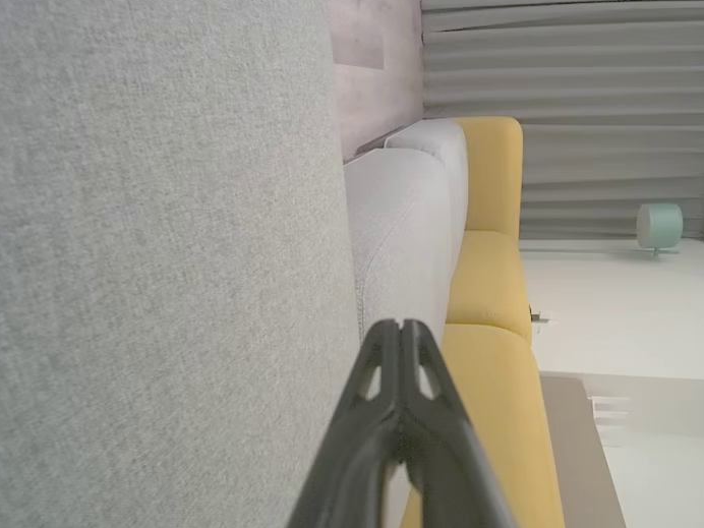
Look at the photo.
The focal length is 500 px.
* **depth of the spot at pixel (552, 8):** 3.15 meters.
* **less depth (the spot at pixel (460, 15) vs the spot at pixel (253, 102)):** The spot at pixel (253, 102).
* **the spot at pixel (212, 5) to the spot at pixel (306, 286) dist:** 0.16 meters.
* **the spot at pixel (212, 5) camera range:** 0.23 meters.
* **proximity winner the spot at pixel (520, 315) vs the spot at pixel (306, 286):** The spot at pixel (306, 286).
